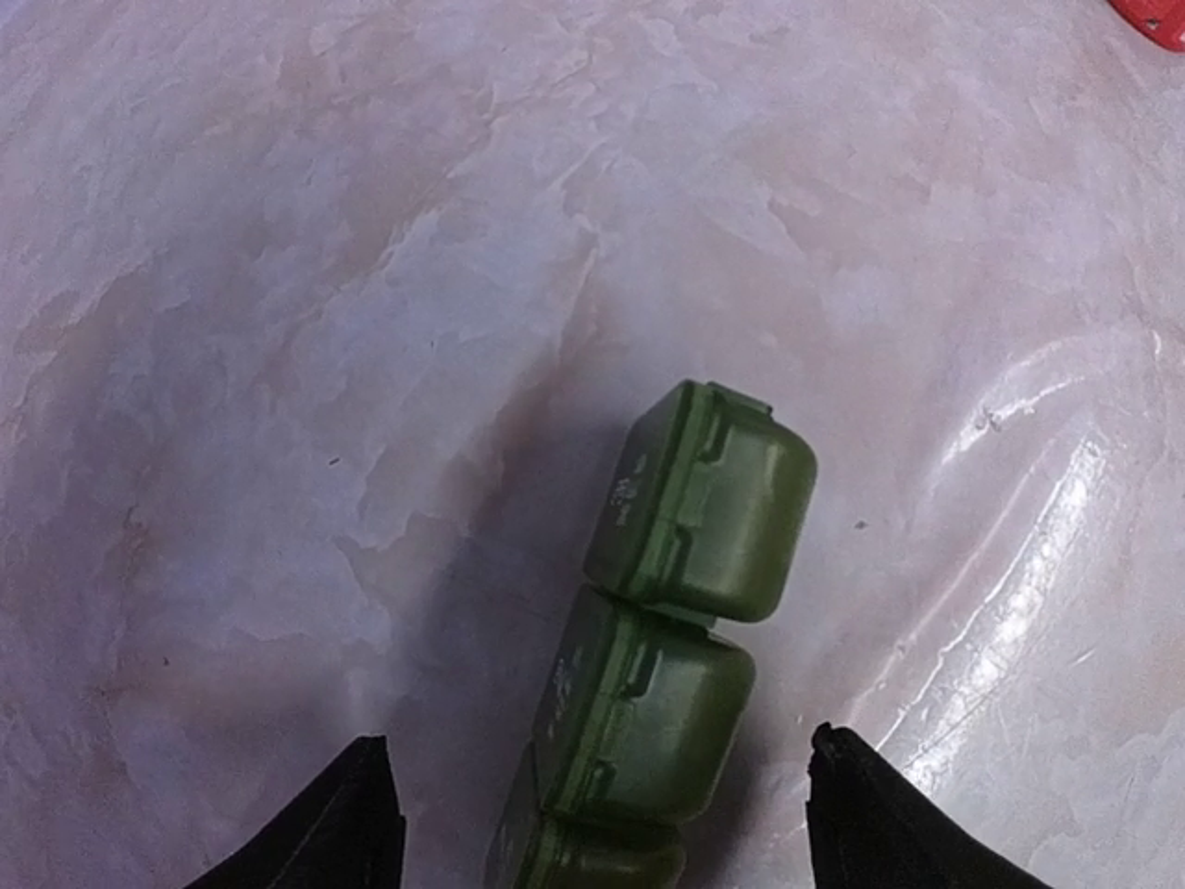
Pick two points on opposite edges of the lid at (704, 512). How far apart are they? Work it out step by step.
True span ≈ 3.0 cm
Endpoints: (673, 607), (744, 396)
Apparent span = sqrt((744 - 673)^2 + (607 - 396)^2) = 223 px
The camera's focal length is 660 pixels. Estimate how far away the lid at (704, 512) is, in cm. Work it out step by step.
Depth = focal length * true span / apparent span = 660 * 3.0 / 223 = 8.9 cm
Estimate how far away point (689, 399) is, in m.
0.086
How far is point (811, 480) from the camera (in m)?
0.090
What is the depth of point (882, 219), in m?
0.126
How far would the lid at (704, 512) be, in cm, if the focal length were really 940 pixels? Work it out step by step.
Depth = focal length * true span / apparent span = 940 * 3.0 / 223 = 12.6 cm
